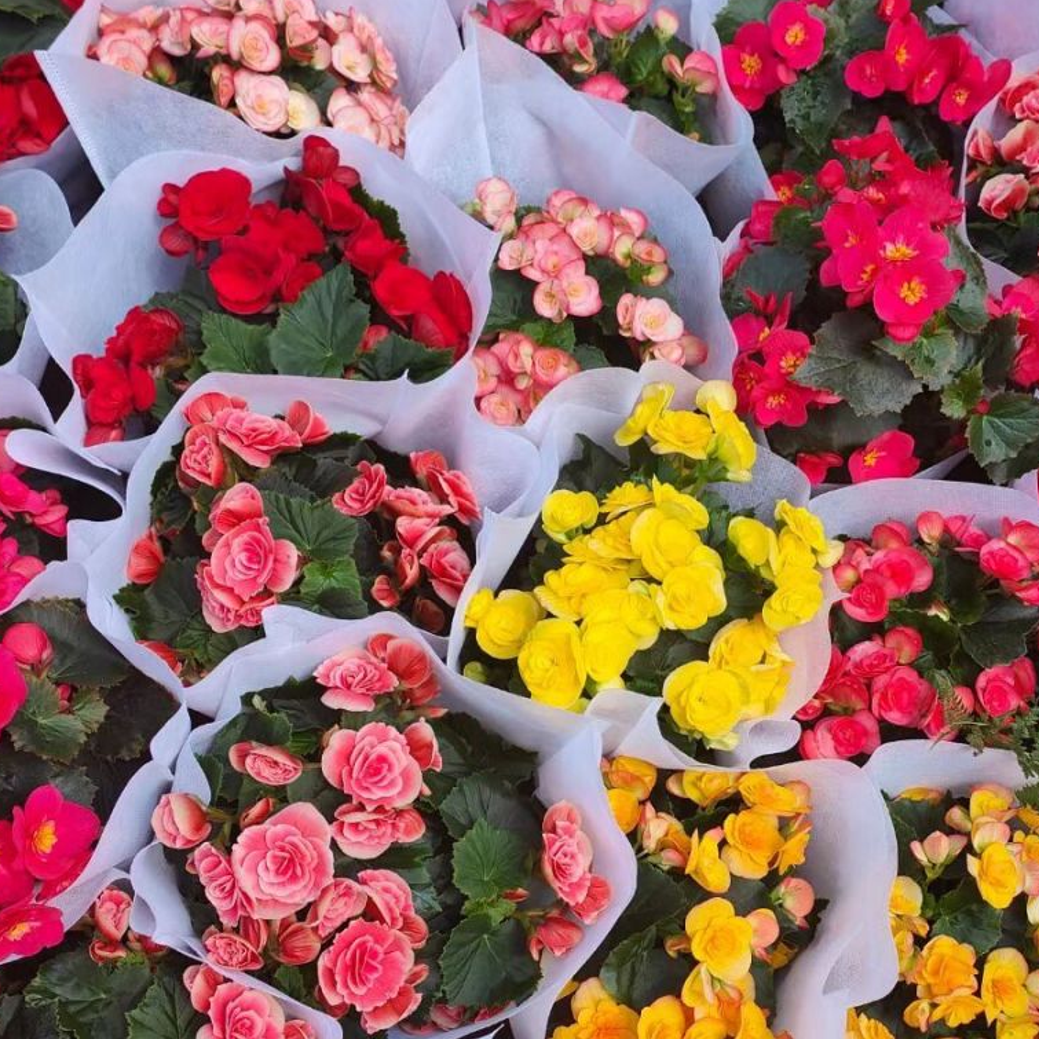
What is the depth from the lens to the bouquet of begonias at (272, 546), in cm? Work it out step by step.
Edges: (125, 562), (474, 560)
True span parallel to the image plane ≈ 31.4 cm
Apparent span = √((474 − 125)² + (562 − 560)²) = 349 px
Focal length ≈ 1270 px
Distance from the camera = focal length × true span / apparent span = 1270 × 31.4 / 349 = 114.3 cm
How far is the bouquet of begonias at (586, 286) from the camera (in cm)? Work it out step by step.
Edges: (502, 178), (502, 426)
True span parallel to the image plane ≈ 27.0 cm
Apparent span = 426 − 178 = 248 px
Distance from the camera = focal length × true span / apparent span = 1270 × 27.0 / 248 = 138.3 cm
